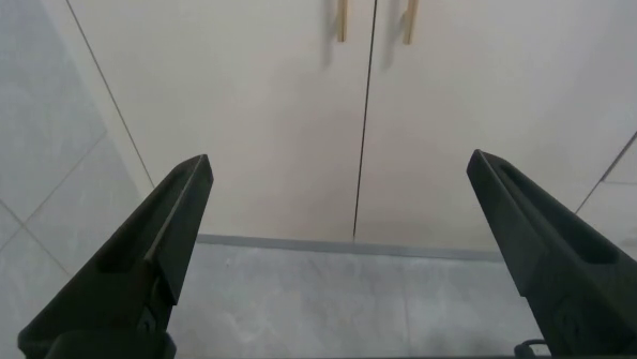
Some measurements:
<question>Depth-wise, how much farther is the point at column 232, row 254 than the point at column 262, row 95 in meters? Number only.</question>
<answer>0.318</answer>
<question>What is the distance between the camera and the double cabinet doors located at column 370, row 110 in meters? Number only.</question>
<answer>0.514</answer>
<question>Report the depth value at the point at column 132, row 92. I need it in meters. Number only.</question>
<answer>0.525</answer>
<question>The point at column 436, row 247 or the point at column 21, row 113: which one is farther away from the camera?</question>
<answer>point at column 436, row 247</answer>
